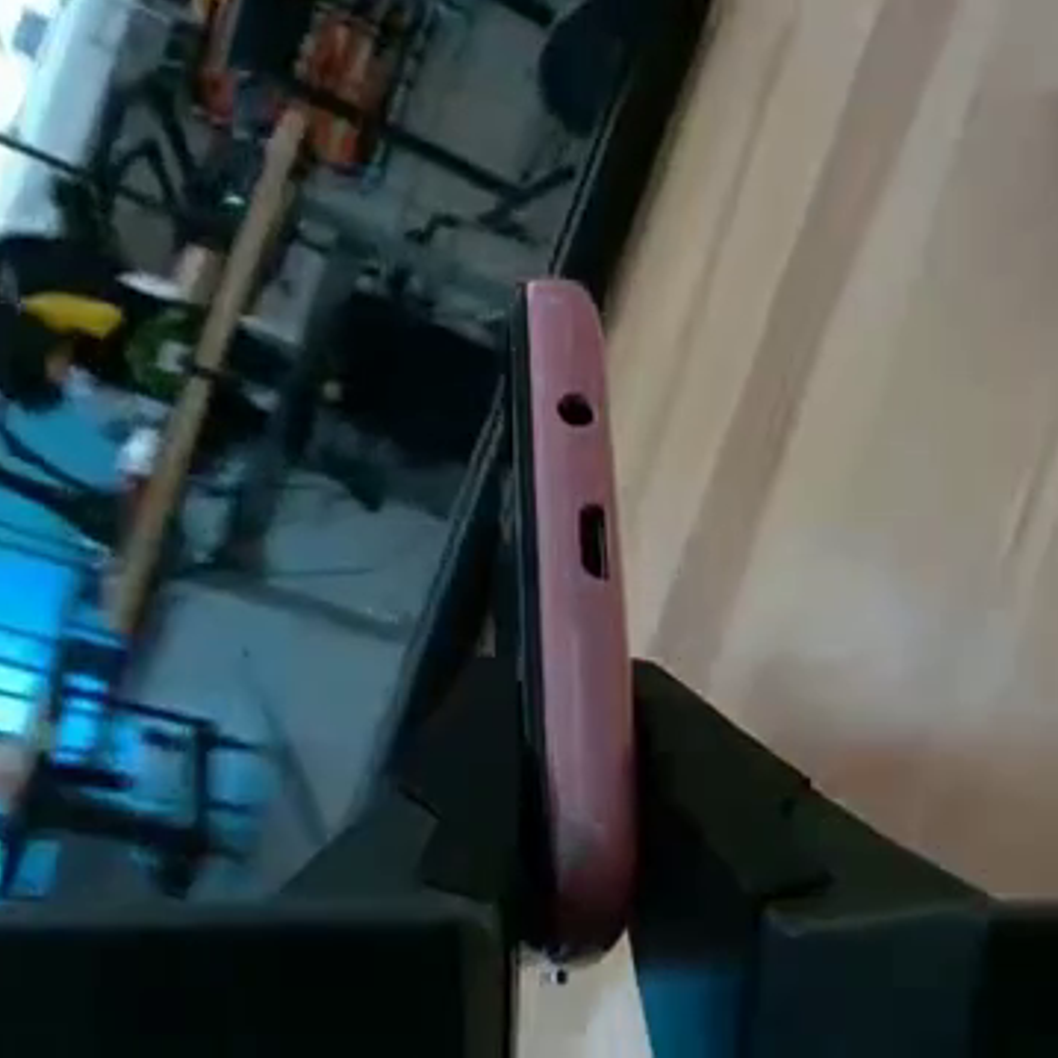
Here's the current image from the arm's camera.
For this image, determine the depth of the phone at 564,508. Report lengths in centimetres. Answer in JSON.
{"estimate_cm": 9}

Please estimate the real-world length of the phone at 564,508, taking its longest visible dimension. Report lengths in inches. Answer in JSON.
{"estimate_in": 3}

